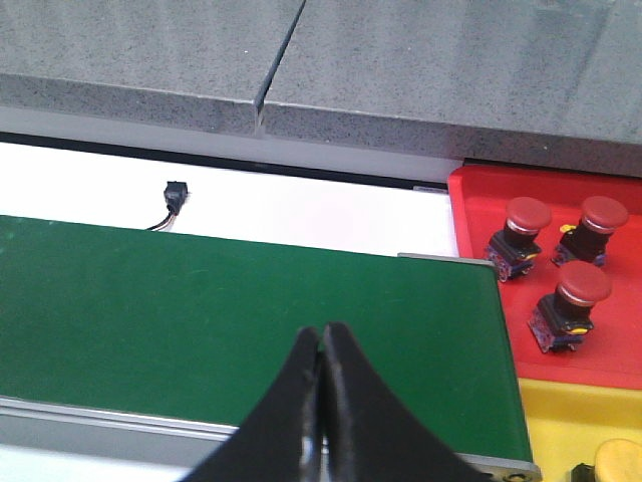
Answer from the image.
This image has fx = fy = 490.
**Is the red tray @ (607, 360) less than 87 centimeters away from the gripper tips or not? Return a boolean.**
true

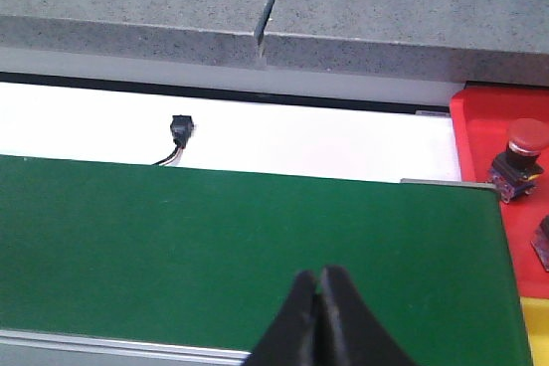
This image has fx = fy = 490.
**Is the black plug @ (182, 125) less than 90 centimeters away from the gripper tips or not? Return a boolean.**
true

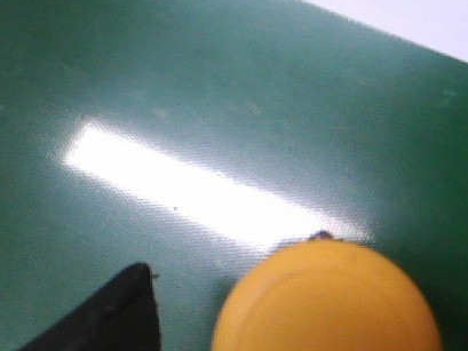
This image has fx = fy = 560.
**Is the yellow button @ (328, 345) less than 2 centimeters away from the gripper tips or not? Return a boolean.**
true

